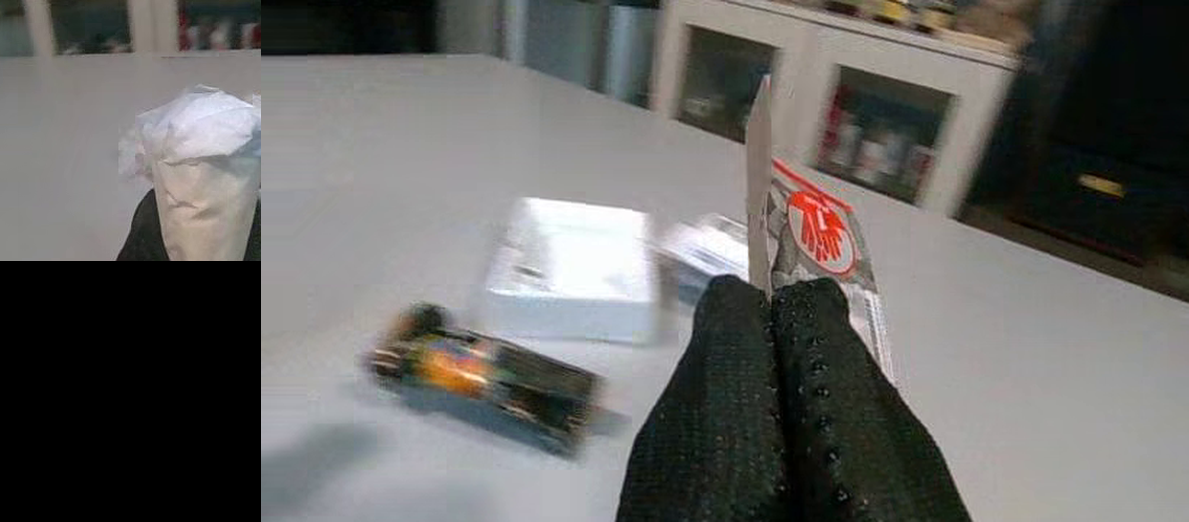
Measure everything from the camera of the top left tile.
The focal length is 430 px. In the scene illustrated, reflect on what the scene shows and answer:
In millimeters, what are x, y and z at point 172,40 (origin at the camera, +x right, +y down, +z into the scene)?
(116, -246, 1199)

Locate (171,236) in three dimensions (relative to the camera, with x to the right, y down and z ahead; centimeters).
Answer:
(0.6, 1.7, 6.5)

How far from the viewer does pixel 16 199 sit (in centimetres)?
33.0

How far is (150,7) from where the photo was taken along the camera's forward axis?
1.18 m

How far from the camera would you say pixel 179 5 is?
1.18 meters

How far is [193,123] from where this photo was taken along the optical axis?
70 millimetres

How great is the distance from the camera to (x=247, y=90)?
55.1 cm

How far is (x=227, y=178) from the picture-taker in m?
0.07

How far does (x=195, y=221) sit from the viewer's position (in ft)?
0.21

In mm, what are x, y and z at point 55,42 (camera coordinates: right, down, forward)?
(-217, -251, 1277)

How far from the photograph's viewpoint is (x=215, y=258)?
61 mm

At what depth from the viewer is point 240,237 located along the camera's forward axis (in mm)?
63
